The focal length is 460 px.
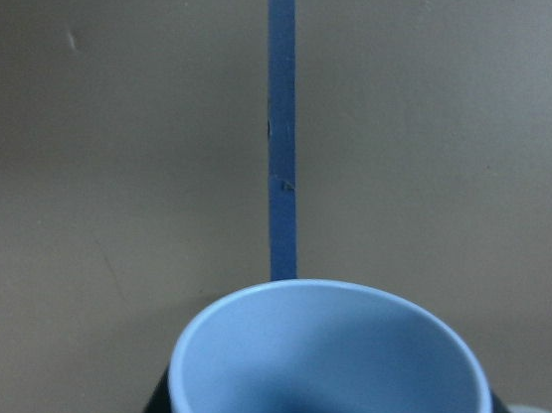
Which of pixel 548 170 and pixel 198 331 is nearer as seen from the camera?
pixel 198 331

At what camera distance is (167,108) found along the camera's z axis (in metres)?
0.167

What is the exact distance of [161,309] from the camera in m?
0.169

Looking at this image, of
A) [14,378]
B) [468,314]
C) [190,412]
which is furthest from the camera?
[468,314]

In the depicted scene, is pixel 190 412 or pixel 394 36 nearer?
pixel 190 412

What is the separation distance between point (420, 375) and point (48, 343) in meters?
0.126

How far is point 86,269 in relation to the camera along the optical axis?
16.5 centimetres

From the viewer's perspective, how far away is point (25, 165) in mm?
162

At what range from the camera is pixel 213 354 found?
0.127 metres

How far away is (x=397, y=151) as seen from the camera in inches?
7.03

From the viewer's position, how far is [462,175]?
18.2cm

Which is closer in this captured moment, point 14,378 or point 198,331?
point 198,331

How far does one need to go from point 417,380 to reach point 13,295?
0.449ft

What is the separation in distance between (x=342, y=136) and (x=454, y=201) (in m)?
0.051

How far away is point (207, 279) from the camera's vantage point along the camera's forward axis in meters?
0.170

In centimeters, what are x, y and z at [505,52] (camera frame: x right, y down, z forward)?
(9.2, -6.2, 18.4)

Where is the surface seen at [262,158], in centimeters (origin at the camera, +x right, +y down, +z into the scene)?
(-0.5, -1.8, 17.2)

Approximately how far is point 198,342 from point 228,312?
0.012 meters

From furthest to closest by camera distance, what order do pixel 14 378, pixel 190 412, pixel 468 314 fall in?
1. pixel 468 314
2. pixel 14 378
3. pixel 190 412

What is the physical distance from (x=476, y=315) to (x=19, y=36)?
200 millimetres

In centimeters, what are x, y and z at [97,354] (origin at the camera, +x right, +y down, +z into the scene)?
(-6.4, 5.3, 16.6)

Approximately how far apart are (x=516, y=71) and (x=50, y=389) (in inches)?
8.43

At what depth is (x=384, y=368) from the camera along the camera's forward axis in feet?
0.440
